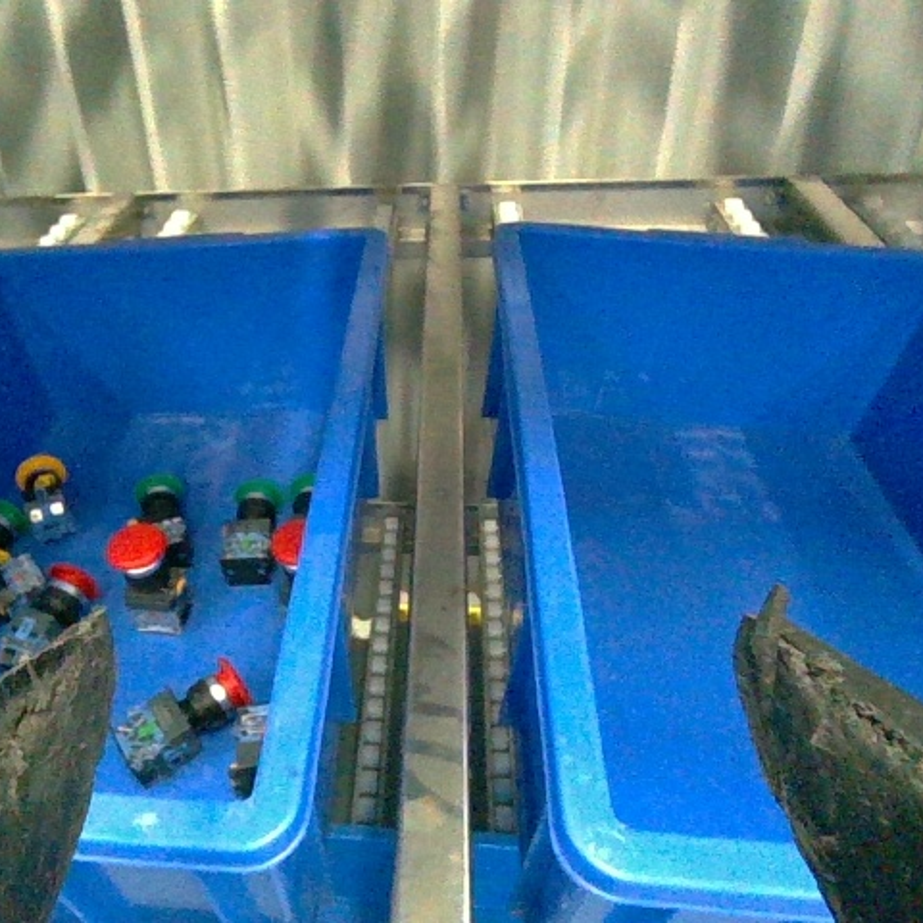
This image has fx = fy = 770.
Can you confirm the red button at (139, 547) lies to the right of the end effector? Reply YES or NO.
NO
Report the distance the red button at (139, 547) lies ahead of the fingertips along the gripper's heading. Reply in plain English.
Looking down the gripper's axis, the fingertips are behind the red button at (139, 547) by 33.0 cm.
